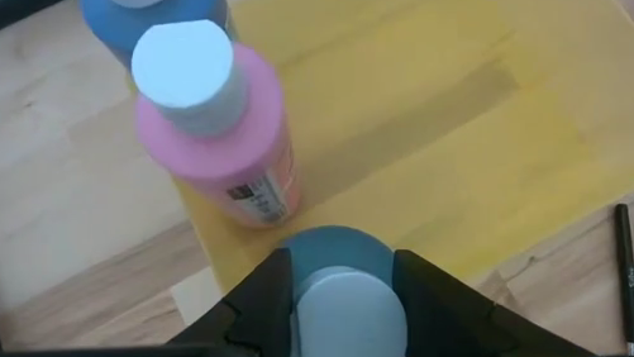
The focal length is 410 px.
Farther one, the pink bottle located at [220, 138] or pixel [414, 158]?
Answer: Pixel [414, 158] is further.
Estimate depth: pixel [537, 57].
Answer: It's about 288 millimetres away.
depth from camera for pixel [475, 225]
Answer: 260 millimetres.
